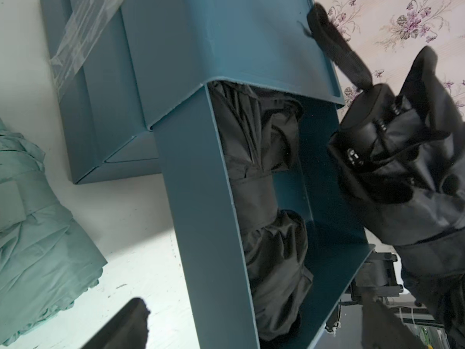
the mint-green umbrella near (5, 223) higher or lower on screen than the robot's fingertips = higher
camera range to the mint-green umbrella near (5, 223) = 18.5 centimetres
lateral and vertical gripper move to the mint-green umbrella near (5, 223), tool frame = left 18.1 centimetres / down 3.1 centimetres
